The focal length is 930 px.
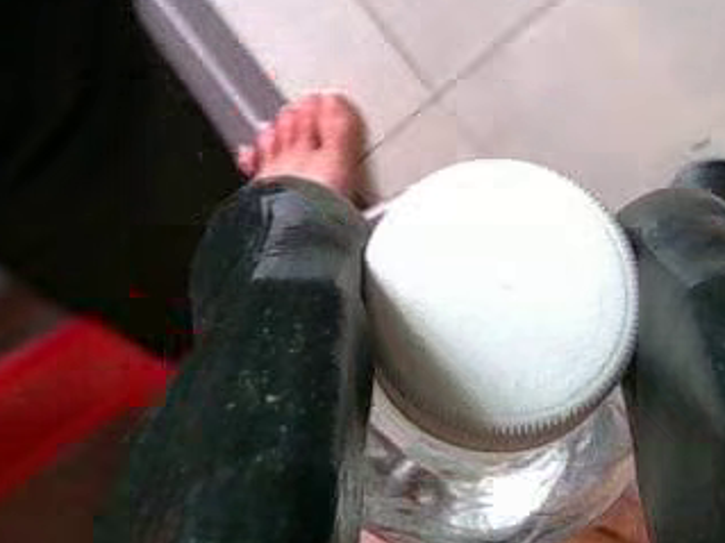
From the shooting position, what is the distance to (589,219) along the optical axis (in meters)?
0.09

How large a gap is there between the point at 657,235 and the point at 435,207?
0.02 metres

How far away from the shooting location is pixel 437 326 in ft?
0.28

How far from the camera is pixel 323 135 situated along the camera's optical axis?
26.98 inches

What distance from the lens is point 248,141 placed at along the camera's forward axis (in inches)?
28.28

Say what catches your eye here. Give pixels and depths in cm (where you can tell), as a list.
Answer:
- white lid [501,298]: 8.5 cm
- clear glass jar [501,448]

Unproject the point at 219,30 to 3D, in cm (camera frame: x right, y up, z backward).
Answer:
(-11.2, 19.0, -71.5)

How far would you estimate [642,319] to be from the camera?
0.282 feet

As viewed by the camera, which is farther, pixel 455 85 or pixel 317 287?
pixel 455 85

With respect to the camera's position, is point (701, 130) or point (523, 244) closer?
point (523, 244)

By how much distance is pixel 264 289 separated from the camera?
75 mm

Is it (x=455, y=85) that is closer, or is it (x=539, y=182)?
(x=539, y=182)

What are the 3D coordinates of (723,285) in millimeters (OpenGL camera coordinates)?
(30, -1, -74)

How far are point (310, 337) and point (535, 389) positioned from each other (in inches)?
0.98

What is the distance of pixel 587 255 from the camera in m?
0.09

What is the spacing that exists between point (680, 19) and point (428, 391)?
58.9 cm

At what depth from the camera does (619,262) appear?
8.6 cm
